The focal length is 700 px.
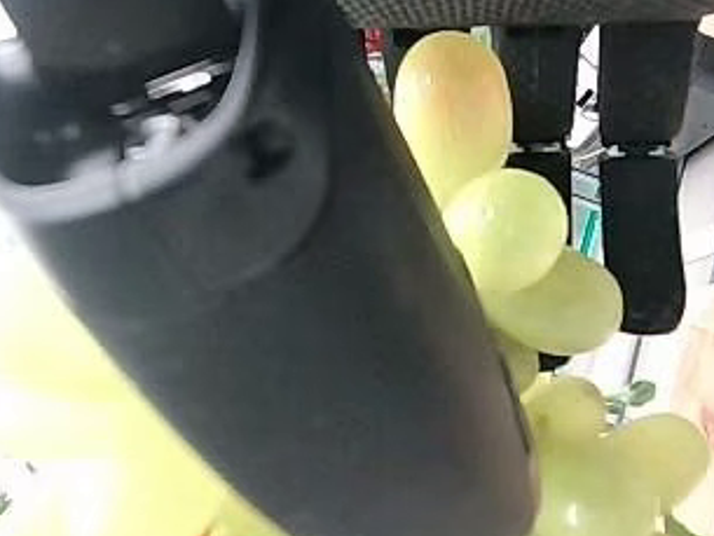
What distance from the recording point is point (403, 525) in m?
0.08

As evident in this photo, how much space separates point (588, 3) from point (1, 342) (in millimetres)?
89

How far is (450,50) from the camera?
0.12 metres

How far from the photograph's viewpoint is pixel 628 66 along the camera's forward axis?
0.436 ft

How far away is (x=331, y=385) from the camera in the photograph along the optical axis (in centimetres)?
6.5

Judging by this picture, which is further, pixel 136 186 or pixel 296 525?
pixel 296 525

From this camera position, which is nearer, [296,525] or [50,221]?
[50,221]

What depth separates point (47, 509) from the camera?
0.441ft

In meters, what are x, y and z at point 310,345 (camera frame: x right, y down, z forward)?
(-0.004, 0.006, 0.062)

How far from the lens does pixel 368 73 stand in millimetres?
60

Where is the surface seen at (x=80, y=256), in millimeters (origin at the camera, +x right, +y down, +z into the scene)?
(-20, -1, 55)

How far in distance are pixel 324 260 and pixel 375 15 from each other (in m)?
0.03

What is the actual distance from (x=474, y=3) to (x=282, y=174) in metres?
0.03

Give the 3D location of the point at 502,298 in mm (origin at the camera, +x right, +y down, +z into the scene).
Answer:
(25, 5, 117)

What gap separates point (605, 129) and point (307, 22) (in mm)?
116

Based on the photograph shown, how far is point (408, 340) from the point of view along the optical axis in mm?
66

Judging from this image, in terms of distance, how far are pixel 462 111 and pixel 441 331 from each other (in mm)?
59

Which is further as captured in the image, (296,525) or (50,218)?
(296,525)

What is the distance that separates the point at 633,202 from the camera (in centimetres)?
15.5

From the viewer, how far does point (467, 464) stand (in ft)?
0.25

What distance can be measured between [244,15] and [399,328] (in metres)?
0.03
